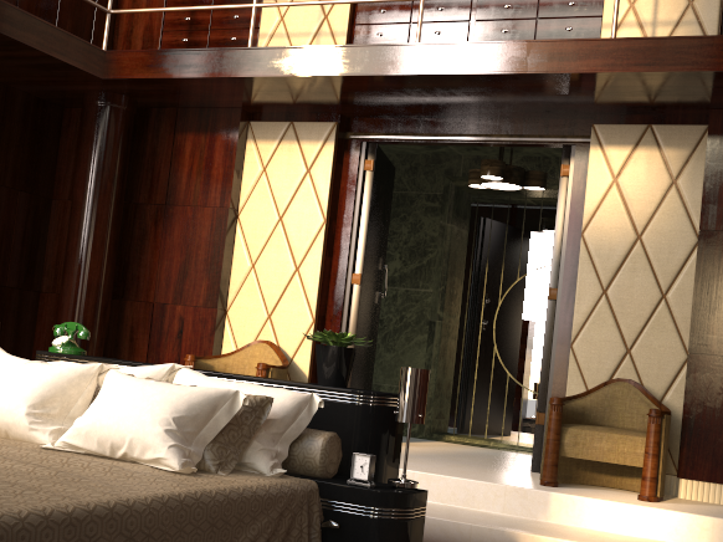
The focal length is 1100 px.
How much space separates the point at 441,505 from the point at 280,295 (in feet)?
6.09

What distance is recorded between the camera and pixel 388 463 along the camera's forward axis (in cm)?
384

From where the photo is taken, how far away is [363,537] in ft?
11.3

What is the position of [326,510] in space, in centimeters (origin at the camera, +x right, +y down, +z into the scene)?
(-11, 77, 352)

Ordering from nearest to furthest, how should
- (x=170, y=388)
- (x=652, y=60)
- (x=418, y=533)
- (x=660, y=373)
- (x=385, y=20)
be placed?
(x=170, y=388) < (x=418, y=533) < (x=652, y=60) < (x=660, y=373) < (x=385, y=20)

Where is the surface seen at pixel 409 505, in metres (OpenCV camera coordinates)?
(0.15, 0.75, 3.50)

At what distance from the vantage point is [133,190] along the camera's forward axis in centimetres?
689

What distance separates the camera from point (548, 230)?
786 cm

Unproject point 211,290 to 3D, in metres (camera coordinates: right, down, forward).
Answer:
(-0.90, 0.12, 6.57)

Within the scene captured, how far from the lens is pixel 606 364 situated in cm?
567

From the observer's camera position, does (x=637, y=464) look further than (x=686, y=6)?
No

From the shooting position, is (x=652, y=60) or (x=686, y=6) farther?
(x=686, y=6)

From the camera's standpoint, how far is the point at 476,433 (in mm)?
7889

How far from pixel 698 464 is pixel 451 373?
9.33ft

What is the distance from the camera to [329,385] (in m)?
3.92

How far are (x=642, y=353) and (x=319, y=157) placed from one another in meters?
2.18

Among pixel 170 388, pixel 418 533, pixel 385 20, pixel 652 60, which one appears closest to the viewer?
pixel 170 388

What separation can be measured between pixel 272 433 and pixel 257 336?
2997 mm

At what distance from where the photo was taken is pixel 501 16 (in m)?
6.21

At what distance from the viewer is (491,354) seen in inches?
312

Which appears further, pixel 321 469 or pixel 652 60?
pixel 652 60

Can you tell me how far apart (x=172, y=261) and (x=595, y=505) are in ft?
10.0

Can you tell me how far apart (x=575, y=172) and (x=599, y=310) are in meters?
0.79
